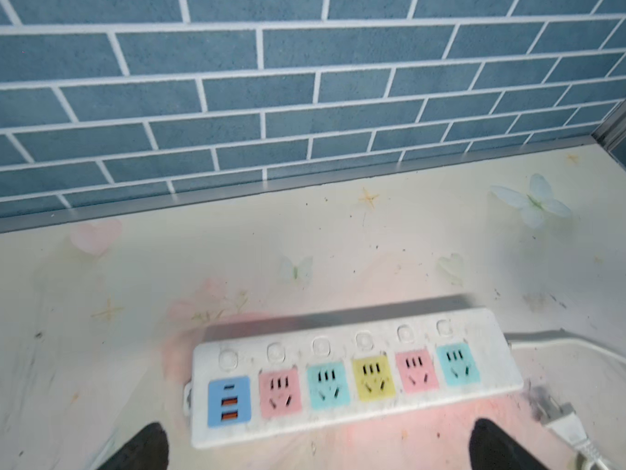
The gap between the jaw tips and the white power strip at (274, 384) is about 0.185 metres.
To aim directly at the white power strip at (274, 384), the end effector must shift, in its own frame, down.
